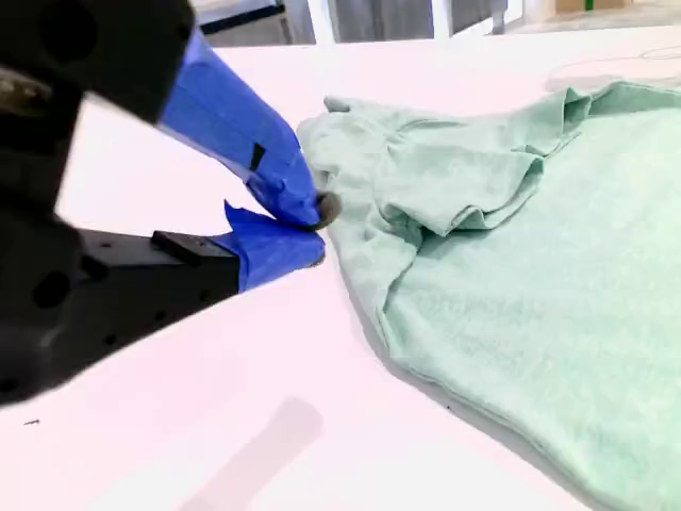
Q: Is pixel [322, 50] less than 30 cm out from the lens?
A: nope
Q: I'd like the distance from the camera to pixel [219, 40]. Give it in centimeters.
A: Looks like 81.7 cm.
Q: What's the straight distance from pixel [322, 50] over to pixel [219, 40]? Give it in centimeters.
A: I'd say 49.6 cm.
